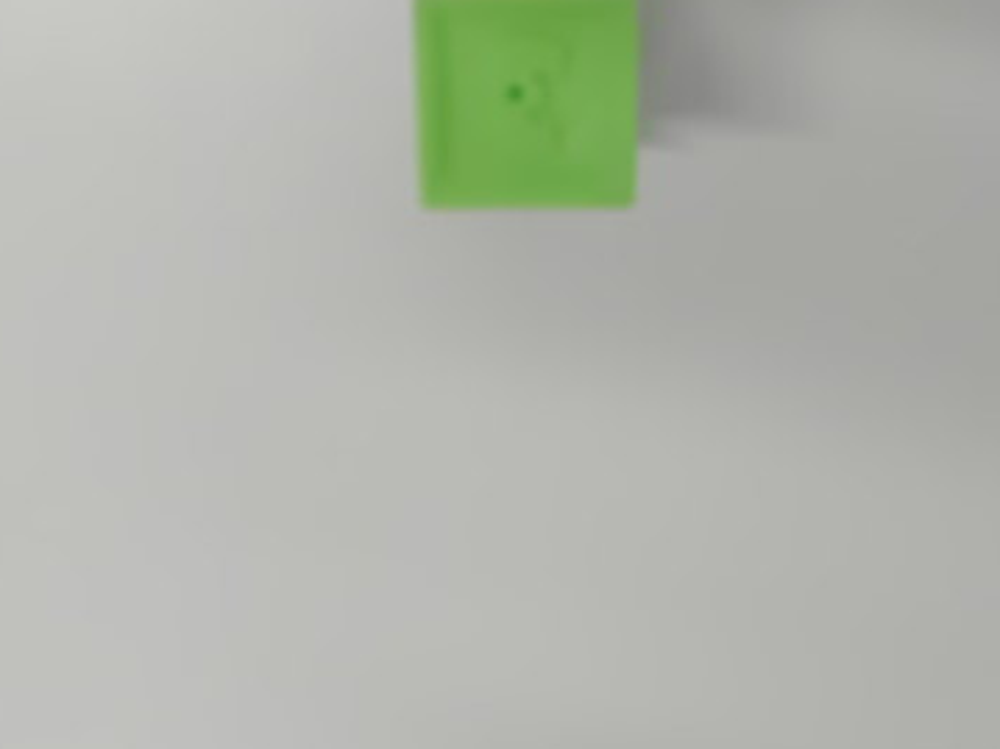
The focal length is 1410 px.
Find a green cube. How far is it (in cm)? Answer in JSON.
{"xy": [527, 45], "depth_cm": 34.3}
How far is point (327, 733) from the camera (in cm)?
51.8
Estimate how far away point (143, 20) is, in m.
0.445
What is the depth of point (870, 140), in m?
0.451
